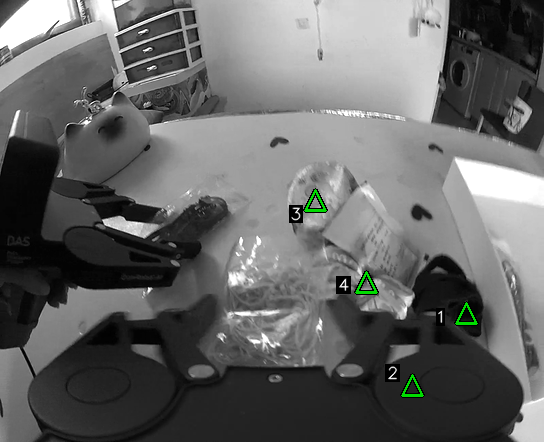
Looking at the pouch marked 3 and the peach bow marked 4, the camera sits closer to the peach bow.
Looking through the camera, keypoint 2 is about 46 mm away.
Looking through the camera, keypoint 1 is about 160 mm away.
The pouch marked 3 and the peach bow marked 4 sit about 85 mm from each other.
